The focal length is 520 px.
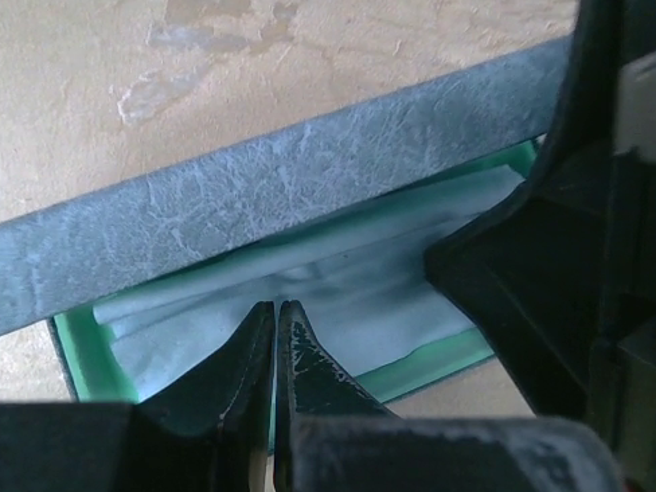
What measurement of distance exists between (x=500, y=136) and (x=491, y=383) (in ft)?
0.36

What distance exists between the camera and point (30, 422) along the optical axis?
0.03 m

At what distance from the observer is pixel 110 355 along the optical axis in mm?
155

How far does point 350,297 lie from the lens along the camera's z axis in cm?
17.2

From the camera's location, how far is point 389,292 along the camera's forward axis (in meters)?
0.17

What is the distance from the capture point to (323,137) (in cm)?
9.0

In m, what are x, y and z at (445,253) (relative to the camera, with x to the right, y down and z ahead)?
(0.035, 0.002, 0.157)

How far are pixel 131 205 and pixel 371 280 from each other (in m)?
0.10

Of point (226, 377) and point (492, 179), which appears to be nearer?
point (226, 377)

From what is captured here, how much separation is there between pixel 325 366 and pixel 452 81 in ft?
0.19

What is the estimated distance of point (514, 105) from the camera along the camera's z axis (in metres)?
0.10

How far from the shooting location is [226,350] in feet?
0.34

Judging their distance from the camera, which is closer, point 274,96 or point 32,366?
point 32,366

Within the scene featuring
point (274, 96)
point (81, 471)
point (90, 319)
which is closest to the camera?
point (81, 471)

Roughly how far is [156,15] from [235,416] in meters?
0.15

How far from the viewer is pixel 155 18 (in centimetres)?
17.0

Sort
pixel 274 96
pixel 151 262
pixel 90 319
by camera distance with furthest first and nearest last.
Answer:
pixel 274 96
pixel 90 319
pixel 151 262

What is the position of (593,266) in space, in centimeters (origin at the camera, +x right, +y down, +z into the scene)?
(5.3, 0.4, 10.7)

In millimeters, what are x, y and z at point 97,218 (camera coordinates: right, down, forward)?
(-37, -4, 82)

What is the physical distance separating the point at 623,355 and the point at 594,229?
30mm

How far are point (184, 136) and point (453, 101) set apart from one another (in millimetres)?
102

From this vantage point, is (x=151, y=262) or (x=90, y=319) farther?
(x=90, y=319)

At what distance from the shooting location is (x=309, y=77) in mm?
178
